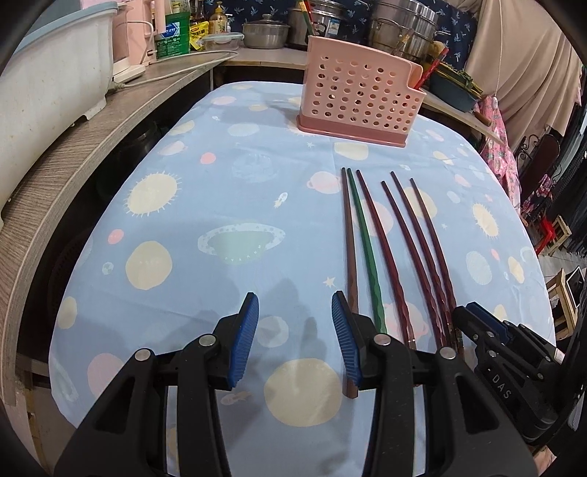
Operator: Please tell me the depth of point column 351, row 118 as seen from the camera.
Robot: 292 millimeters.
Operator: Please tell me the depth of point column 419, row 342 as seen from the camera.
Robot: 152 millimeters.
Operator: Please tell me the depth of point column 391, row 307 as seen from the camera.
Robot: 169 millimeters.
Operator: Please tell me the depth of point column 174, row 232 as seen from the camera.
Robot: 186 millimeters.
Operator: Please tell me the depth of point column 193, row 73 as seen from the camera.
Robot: 309 millimeters.
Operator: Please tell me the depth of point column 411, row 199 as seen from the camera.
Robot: 248 millimeters.
